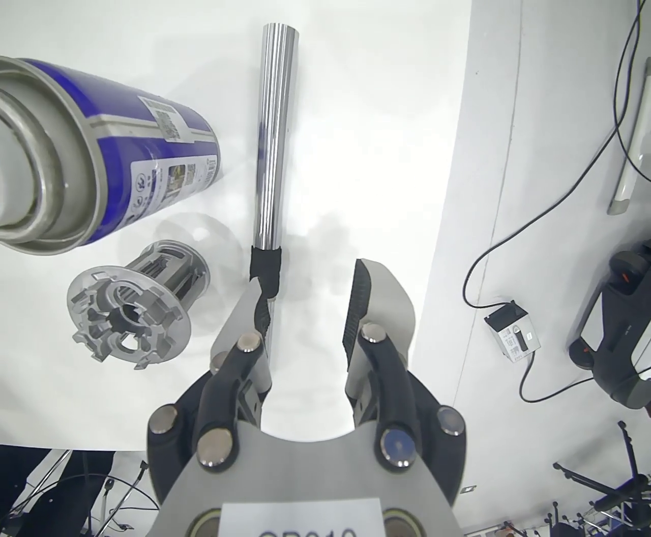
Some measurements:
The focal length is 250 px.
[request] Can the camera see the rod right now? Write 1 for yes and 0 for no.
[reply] 1
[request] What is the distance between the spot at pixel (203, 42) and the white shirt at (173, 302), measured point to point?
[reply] Can't see any white shirt.
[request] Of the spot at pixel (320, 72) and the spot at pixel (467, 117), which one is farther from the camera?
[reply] The spot at pixel (467, 117).
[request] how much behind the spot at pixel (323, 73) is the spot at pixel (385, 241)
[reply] Around 4.4 cm.
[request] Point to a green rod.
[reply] Not visible.
